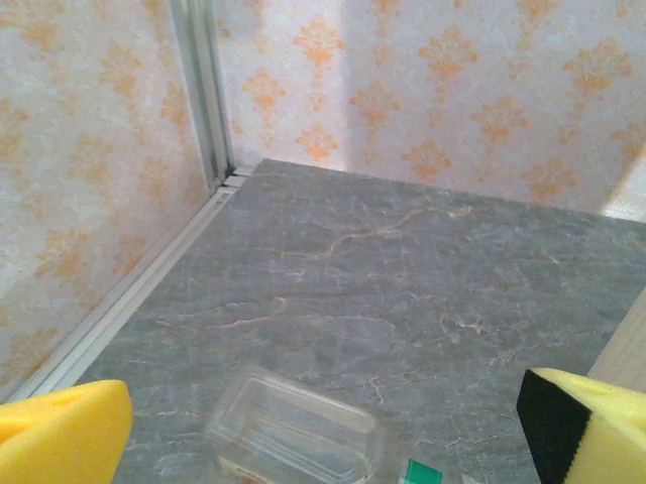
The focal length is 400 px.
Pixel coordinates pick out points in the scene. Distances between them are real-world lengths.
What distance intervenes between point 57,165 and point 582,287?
49.9 cm

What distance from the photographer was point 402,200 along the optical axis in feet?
1.613

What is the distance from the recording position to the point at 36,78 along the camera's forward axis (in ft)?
1.021

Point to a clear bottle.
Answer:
(293, 429)

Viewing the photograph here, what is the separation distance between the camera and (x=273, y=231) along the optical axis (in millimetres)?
444

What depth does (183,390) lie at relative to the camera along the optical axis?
30.0cm

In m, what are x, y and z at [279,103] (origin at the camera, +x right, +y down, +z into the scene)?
(-0.050, -0.180, 0.510)

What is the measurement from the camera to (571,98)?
15.97 inches

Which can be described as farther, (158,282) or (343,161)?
(343,161)

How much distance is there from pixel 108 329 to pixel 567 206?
0.520 meters

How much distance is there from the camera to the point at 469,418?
11.19 inches

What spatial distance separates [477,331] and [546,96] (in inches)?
10.24

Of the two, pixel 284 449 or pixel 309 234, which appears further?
pixel 309 234

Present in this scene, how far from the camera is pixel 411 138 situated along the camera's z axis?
0.485 metres

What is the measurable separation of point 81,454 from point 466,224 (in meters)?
0.440

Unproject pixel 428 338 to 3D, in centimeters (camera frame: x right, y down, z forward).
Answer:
(9.4, 8.1, 33.7)

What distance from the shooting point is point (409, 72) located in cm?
43.8
